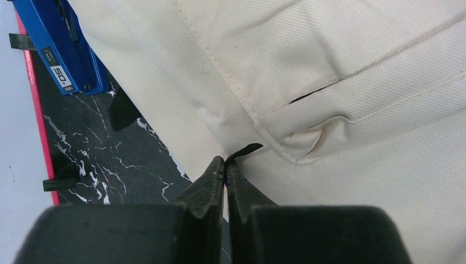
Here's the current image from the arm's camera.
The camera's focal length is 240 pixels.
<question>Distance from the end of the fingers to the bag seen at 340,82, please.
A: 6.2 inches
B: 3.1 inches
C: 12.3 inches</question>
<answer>B</answer>
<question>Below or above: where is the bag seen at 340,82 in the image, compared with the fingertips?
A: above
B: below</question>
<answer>A</answer>
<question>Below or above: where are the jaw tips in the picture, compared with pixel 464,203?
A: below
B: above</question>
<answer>B</answer>
